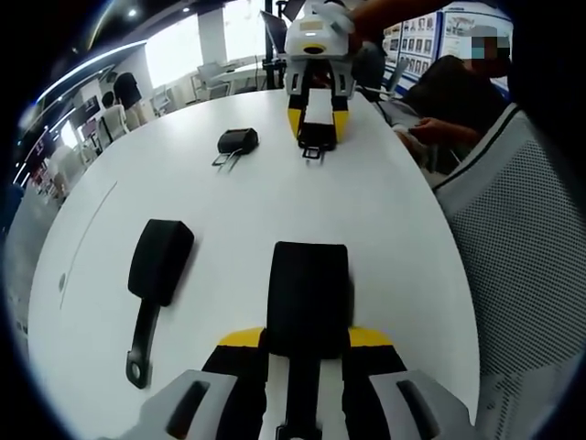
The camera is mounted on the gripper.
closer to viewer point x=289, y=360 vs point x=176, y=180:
point x=289, y=360
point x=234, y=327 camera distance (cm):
12.2
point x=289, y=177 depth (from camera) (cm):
21.2
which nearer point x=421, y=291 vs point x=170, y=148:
point x=421, y=291
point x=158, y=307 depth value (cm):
12.6
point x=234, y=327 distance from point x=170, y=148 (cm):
36.5
